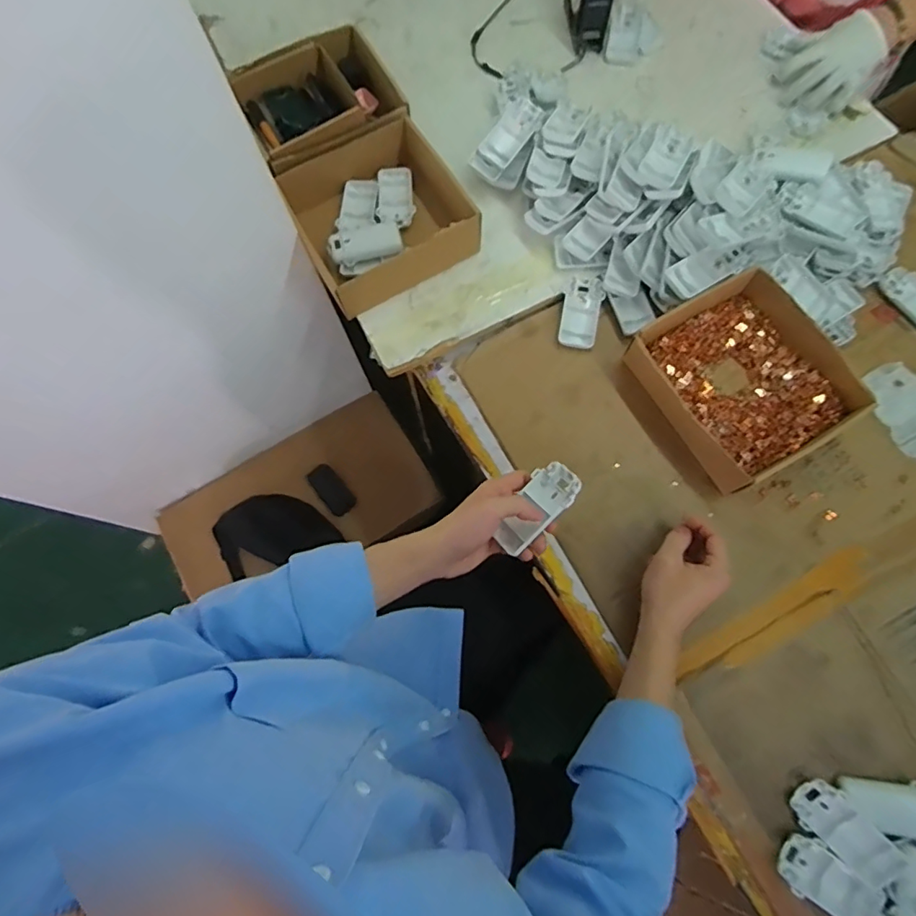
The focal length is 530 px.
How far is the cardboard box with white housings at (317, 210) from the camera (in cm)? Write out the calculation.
Edge pixels: (305, 250), (452, 173)
Real size across the line of sight ≈ 21.8 cm
Apparent size = √((452 − 305)² + (250 − 173)²) = 166 px
Depth = focal length × real size ÷ apparent size = 530 × 21.8 ÷ 166 = 69.6 cm
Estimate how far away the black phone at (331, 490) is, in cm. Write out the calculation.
Edge pixels: (314, 468), (349, 512)
Real size across the line of sight ≈ 11.3 cm
Apparent size = √((349 − 314)² + (512 − 468)²) = 56 px
Depth = focal length × real size ÷ apparent size = 530 × 11.3 ÷ 56 = 106.9 cm
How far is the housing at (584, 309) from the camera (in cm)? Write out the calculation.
Edge pixels: (590, 278), (574, 349)
Real size across the line of sight ≈ 9.5 cm
Apparent size = √((590 − 574)² + (349 − 278)²) = 73 px
Depth = focal length × real size ÷ apparent size = 530 × 9.5 ÷ 73 = 69.0 cm
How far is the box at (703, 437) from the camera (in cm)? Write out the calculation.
Edge pixels: (692, 300), (806, 455)
Real size across the line of sight ≈ 22.9 cm
Apparent size = √((806 − 692)² + (455 − 300)²) = 192 px
Depth = focal length × real size ÷ apparent size = 530 × 22.9 ÷ 192 = 63.2 cm
